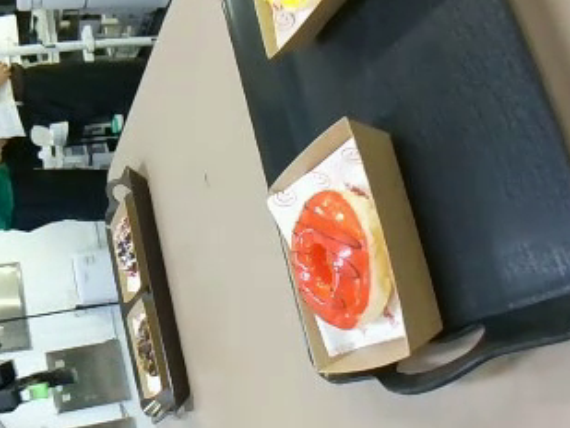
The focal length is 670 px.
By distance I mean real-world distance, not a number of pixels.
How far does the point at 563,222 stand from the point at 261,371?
1.434 ft

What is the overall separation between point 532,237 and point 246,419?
19.54 inches

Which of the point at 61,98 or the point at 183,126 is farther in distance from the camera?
the point at 61,98

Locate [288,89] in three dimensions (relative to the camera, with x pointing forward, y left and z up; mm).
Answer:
(530, -4, 100)

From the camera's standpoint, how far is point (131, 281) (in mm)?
1031

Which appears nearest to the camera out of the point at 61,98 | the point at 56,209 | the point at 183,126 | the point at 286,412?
the point at 286,412

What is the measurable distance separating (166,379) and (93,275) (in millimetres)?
3850

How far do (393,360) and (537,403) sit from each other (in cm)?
8.9

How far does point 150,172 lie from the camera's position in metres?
0.99

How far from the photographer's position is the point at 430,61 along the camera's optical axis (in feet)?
1.21

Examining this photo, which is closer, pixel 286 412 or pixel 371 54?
pixel 371 54

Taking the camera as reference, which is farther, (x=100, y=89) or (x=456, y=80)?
(x=100, y=89)

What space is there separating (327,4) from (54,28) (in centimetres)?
308.7

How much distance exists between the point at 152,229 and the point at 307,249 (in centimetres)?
58.1

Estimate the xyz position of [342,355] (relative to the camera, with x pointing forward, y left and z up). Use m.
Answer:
(0.445, -0.040, -0.095)

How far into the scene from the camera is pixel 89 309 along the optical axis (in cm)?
453.7

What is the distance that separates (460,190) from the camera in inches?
14.20

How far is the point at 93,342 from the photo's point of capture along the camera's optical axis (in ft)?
14.75

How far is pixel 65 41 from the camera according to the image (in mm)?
3240

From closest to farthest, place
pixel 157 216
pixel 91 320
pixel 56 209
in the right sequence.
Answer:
pixel 157 216, pixel 56 209, pixel 91 320

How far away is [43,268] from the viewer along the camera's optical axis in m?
4.46

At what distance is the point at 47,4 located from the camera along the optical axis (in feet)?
9.69

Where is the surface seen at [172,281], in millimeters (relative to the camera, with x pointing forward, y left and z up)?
(949, 162, -97)
